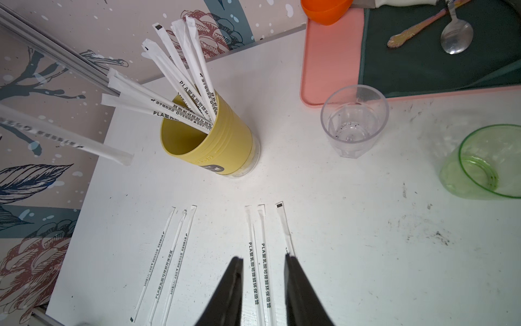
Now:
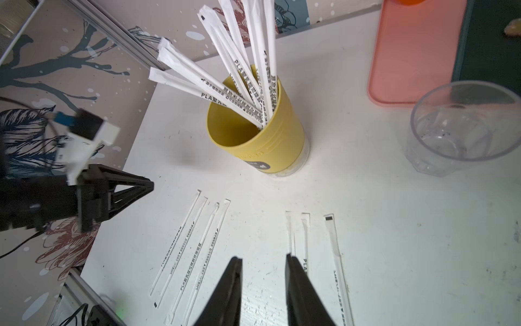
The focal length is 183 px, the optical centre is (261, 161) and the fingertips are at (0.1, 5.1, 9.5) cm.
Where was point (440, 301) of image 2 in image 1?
[361, 253]
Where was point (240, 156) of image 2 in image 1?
[193, 162]
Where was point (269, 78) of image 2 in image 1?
[209, 95]
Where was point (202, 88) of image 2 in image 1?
[153, 107]
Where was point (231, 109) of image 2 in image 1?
[182, 123]
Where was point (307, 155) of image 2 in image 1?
[259, 155]
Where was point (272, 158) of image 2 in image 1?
[223, 160]
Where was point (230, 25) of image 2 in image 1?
[171, 53]
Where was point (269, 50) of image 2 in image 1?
[204, 73]
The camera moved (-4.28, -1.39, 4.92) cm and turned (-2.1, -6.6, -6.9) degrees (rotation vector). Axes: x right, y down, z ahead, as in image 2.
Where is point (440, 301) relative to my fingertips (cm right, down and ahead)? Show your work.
In image 1: (361, 253)
Lens distortion: small
With the camera's turn undone = (361, 253) rotated by (2.1, 6.6, 6.9) degrees = (376, 264)
Shift in x = 376 - 440 = -64 px
Pixels from centre = 376 - 261 = 115 px
Depth = (focal length * move right - pixels from centre * move ahead) / shift = (183 * (-4.28) - 115 * 4.92) / (-64) = (-783.24 - 565.8) / (-64) = -1349.04 / (-64) = 21.1 cm
Right of the camera ≈ 20.7 cm
Down from the camera ≈ 15.2 cm
From the fingertips = (right, down, depth) - fingertips = (20.7, 15.2, 21.1) - (0.1, 5.1, 9.5) = (20.6, 10.1, 11.6) cm
Between the fingers? no
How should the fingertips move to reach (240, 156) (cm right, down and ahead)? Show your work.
In image 1: (193, 162)
Lens distortion: small
With the camera's turn undone = (193, 162) rotated by (2.1, 6.6, 6.9) degrees = (217, 149)
Shift in x = 217 - 240 = -23 px
Pixels from centre = 217 - 261 = -44 px
Depth = (focal length * move right - pixels from centre * move ahead) / shift = (183 * (-4.28) - (-44) * 4.92) / (-23) = (-783.24 - (-216.48)) / (-23) = -566.76 / (-23) = 24.6 cm
Right of the camera = (x - centre x) * depth / focal length = (240 - 261) * 24.6 / 183 = -2.8 cm
Down from the camera = (y - centre y) * depth / focal length = (156 - 161) * 24.6 / 183 = -0.7 cm
From the fingertips = (right, down, depth) - fingertips = (-2.8, -0.7, 24.6) - (0.1, 5.1, 9.5) = (-2.9, -5.8, 15.1) cm
Between the fingers? no
